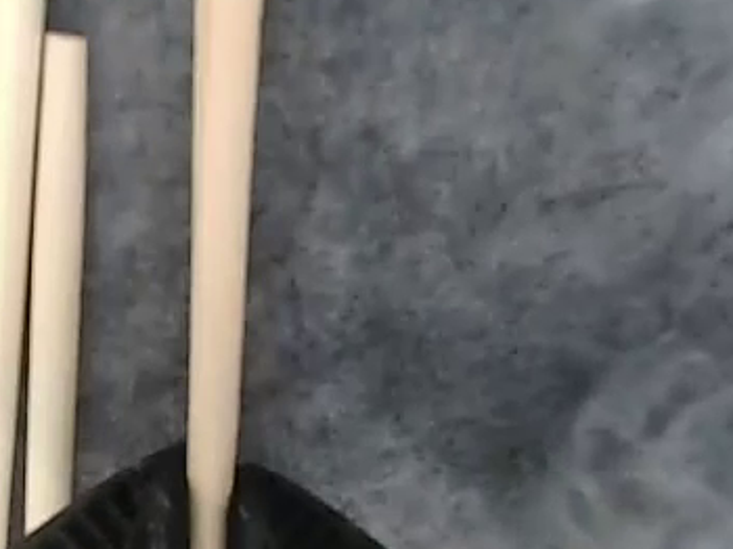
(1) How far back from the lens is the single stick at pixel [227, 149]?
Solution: 0.107 m
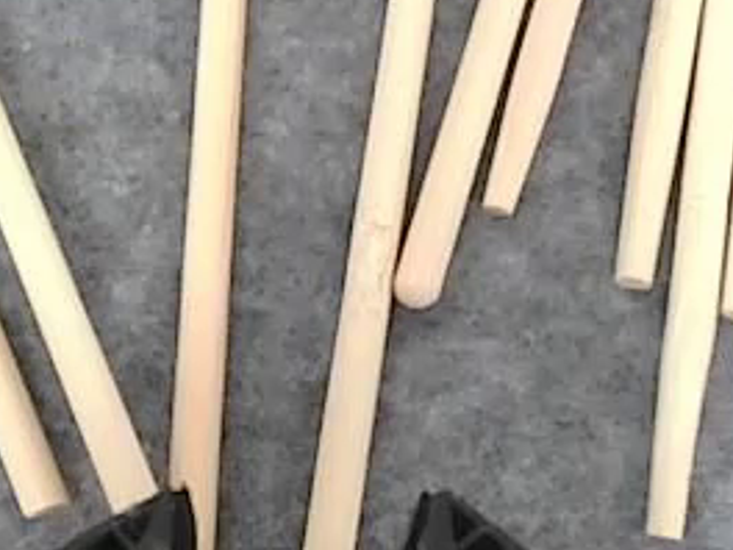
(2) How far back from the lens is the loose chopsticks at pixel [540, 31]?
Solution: 0.159 m
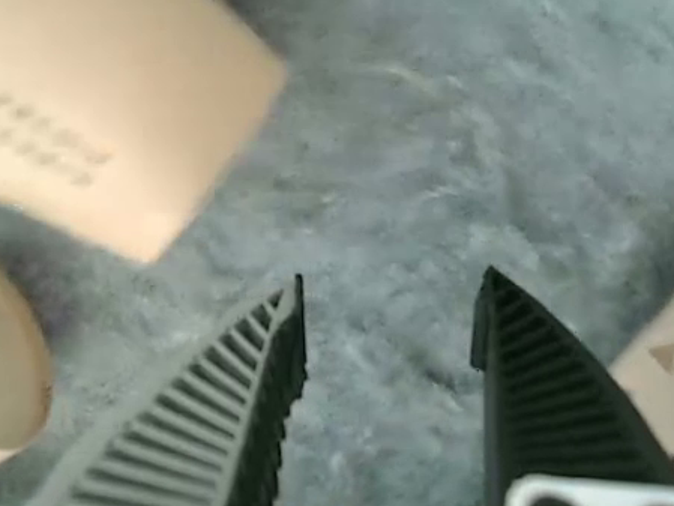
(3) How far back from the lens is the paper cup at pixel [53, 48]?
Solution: 0.109 m
